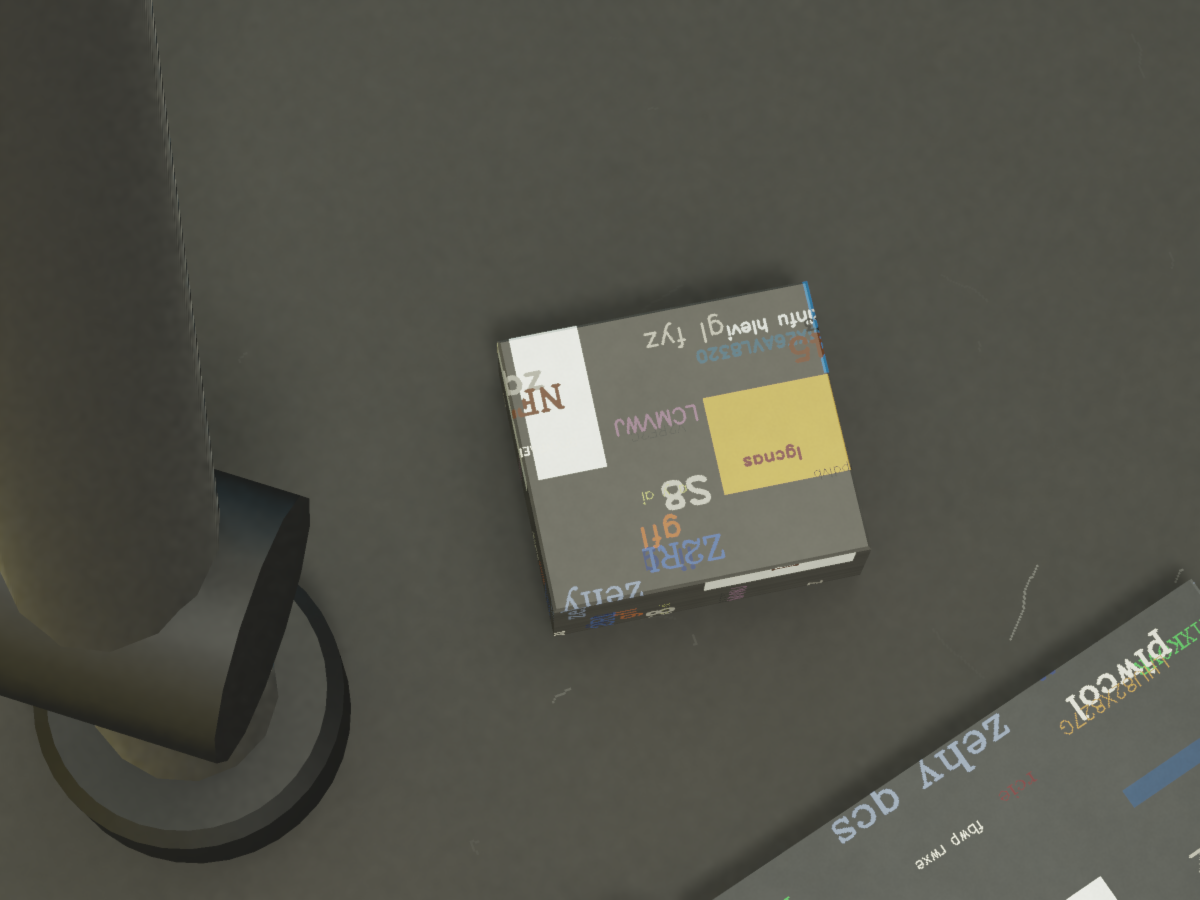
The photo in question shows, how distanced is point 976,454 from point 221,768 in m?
0.220

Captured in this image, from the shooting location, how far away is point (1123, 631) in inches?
29.95

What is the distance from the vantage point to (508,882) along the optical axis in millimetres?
761

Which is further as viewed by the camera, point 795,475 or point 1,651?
point 795,475

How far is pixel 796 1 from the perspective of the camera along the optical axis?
82.9 cm

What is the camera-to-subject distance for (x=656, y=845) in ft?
2.509

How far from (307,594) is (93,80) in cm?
35.0

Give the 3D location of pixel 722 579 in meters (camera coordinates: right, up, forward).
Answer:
(0.031, -0.033, 0.753)

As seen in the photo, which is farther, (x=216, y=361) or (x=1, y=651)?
(x=216, y=361)

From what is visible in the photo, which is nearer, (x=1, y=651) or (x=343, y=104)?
(x=1, y=651)

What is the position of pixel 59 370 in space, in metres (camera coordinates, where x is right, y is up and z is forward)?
(-0.088, 0.013, 0.478)

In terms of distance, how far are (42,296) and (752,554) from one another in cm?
32.8

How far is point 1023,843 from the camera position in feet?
2.447

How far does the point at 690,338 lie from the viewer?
2.524 ft

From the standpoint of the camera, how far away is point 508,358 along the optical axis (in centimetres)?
76.7

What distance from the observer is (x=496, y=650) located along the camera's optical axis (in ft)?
2.551

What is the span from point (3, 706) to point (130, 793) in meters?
0.060

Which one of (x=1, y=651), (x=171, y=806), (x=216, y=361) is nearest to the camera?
(x=1, y=651)

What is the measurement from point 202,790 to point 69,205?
1.059 ft

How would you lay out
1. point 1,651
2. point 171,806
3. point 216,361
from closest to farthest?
point 1,651, point 171,806, point 216,361

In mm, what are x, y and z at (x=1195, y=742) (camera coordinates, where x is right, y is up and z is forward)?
(152, -75, 753)

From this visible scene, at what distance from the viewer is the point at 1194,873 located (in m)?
0.744

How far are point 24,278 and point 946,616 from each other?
386mm
